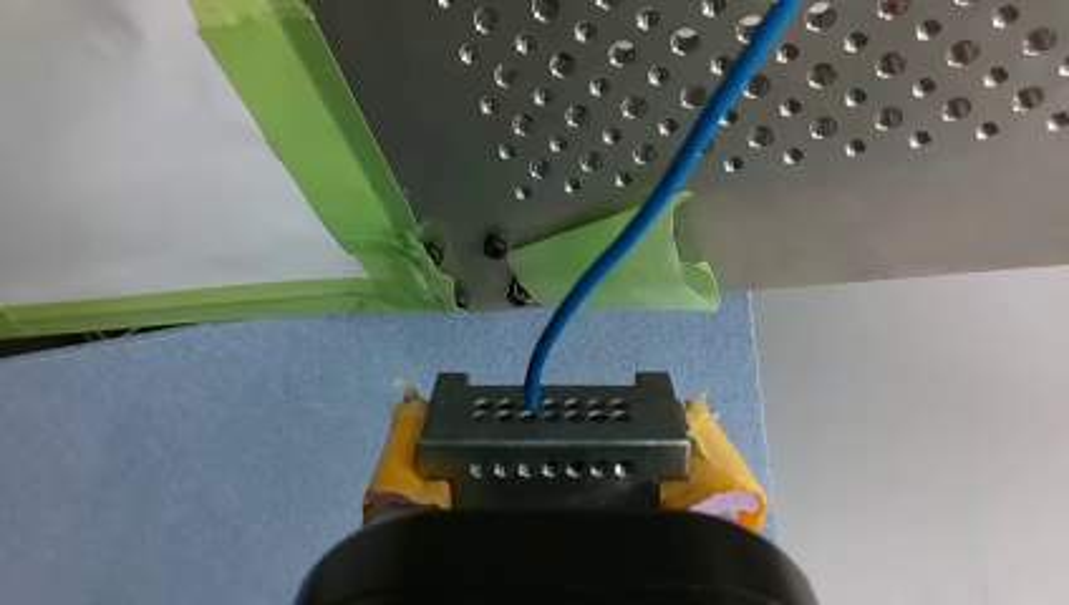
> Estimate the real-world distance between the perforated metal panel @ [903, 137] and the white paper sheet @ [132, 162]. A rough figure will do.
~30 cm
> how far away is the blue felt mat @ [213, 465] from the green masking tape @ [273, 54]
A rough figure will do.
~30 cm
